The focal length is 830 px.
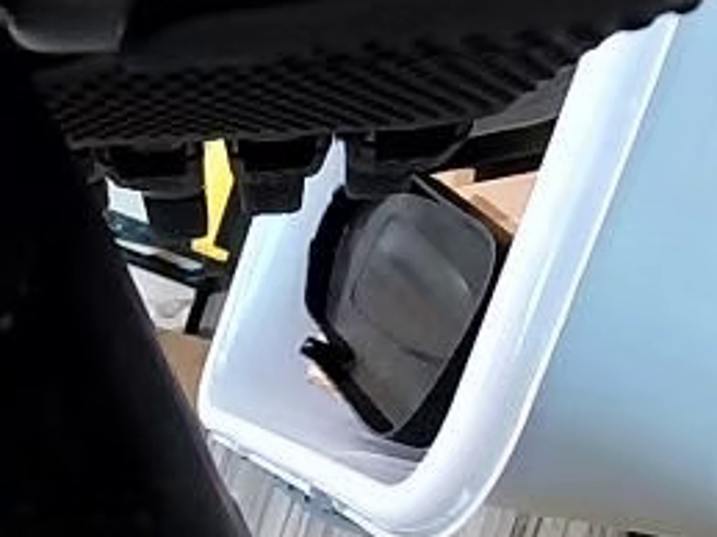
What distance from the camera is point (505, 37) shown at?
0.216 feet

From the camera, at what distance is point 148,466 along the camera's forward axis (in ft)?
0.18

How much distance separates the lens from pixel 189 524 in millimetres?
58

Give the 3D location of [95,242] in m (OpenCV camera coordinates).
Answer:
(-0.018, -0.002, 0.055)

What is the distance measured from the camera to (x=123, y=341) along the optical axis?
0.184 feet

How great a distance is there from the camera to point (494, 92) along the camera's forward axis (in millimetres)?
76

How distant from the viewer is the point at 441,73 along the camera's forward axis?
0.07 metres

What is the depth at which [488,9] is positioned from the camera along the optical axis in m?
0.06

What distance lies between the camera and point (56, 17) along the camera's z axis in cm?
5.3

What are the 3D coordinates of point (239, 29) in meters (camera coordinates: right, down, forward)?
(-0.008, -0.015, 0.058)

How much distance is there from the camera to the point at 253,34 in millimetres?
59
